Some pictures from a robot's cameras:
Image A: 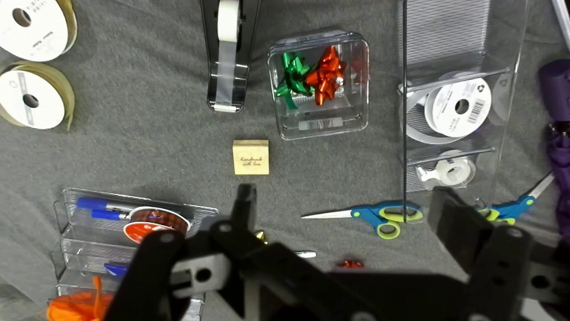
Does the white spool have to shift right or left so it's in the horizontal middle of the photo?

Left

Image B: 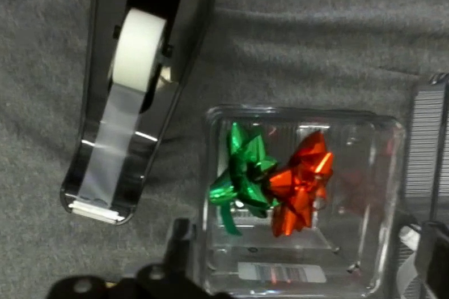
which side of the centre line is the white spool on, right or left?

Left

